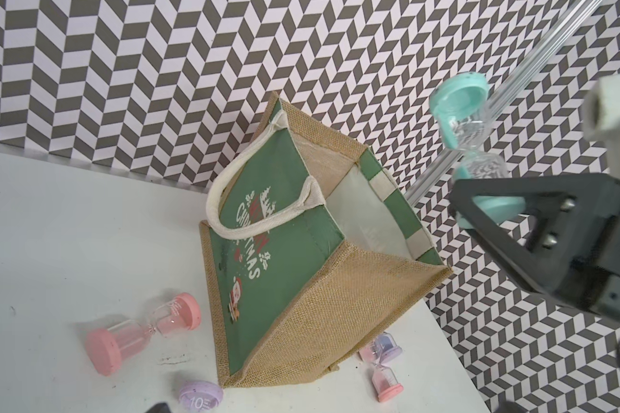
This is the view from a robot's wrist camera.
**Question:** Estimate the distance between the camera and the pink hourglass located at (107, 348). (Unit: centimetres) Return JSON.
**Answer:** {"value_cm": 29.7}

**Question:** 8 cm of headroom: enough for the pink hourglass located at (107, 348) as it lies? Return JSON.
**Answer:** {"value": true}

